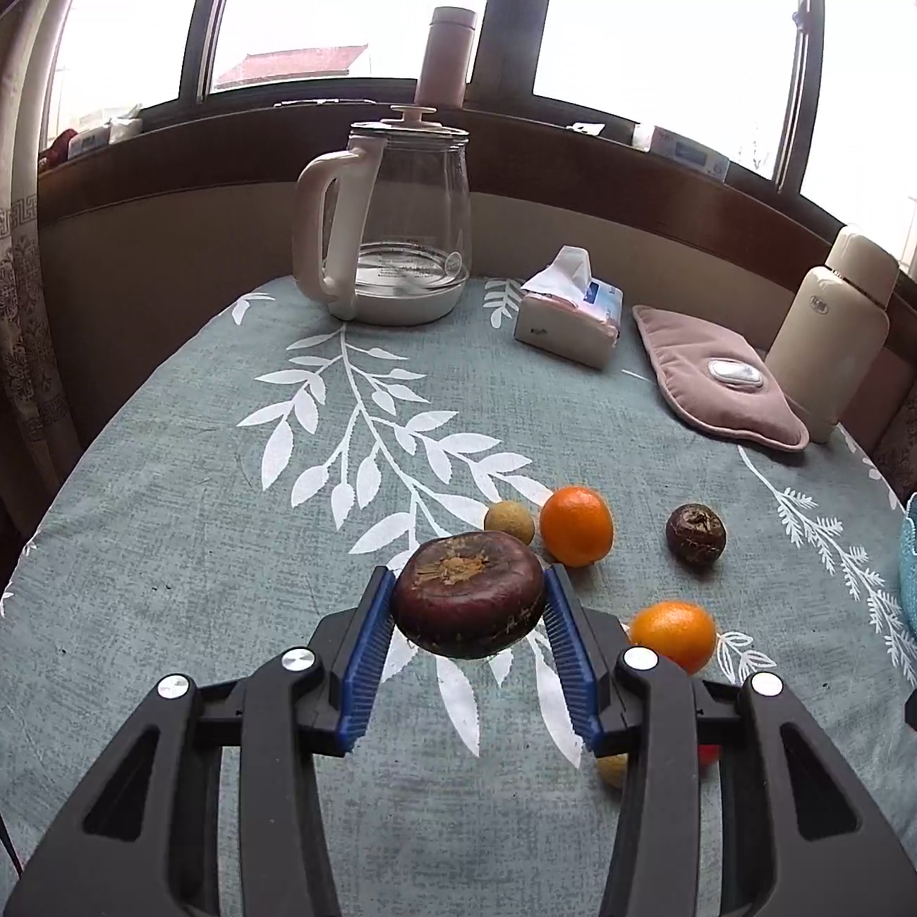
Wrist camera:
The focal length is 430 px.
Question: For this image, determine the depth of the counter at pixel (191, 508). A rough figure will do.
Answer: 19 cm

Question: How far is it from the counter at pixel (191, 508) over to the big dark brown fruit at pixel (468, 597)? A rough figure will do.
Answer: 17 cm

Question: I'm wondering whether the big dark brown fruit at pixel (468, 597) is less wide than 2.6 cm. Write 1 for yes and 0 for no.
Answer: 0

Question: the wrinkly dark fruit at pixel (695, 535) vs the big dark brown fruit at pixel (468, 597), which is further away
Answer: The wrinkly dark fruit

